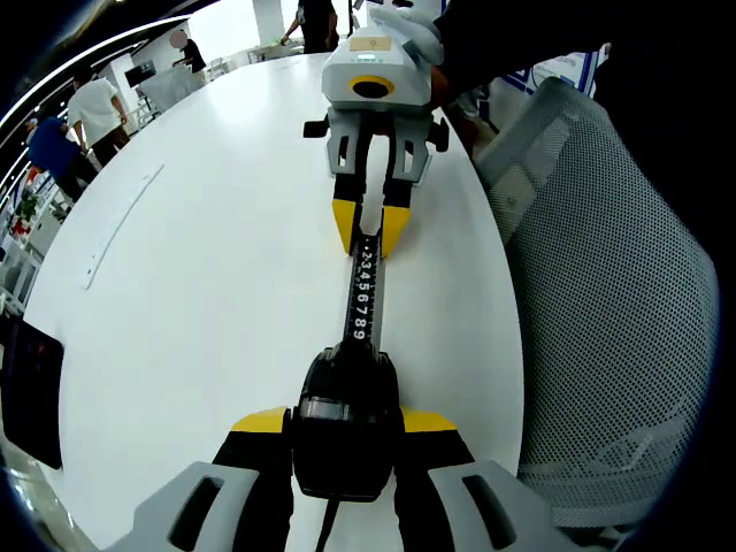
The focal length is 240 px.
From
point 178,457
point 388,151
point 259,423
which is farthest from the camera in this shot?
point 388,151

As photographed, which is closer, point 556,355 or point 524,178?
point 556,355

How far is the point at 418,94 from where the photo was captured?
12.2 centimetres

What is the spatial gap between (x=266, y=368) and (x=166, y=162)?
51.4 cm

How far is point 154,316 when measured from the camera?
7.74 inches

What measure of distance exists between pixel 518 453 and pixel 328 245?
0.257 metres

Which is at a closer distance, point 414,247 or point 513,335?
point 513,335

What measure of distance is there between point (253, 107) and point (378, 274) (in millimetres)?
573

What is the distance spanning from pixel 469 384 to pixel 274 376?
0.153 m

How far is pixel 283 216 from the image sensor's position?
248mm

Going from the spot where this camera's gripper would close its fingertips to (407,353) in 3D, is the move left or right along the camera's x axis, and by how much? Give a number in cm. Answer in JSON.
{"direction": "right", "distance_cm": 3.6}

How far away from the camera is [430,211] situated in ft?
0.813

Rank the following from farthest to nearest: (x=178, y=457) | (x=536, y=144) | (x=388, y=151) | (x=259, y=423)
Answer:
(x=388, y=151), (x=536, y=144), (x=178, y=457), (x=259, y=423)

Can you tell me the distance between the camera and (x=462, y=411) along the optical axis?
0.518ft

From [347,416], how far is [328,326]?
11.4cm

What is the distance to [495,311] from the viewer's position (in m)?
0.194

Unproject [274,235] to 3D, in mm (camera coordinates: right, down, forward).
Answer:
(-83, -57, 237)

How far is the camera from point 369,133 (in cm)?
18.7

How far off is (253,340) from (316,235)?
0.116 m

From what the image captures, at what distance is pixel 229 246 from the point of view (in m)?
0.233

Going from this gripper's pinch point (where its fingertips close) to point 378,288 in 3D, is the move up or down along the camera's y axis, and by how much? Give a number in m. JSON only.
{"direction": "up", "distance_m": 0.061}

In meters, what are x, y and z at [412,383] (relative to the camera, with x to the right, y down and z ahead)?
(0.042, 0.069, 0.170)

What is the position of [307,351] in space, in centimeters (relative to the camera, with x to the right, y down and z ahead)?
(-3.7, 4.7, 18.3)

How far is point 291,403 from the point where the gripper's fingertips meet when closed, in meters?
0.075

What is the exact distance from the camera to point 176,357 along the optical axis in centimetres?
17.8

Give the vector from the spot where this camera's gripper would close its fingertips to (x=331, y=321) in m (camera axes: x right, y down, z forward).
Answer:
(-0.022, -0.034, 0.079)

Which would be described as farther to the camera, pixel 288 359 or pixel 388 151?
pixel 388 151
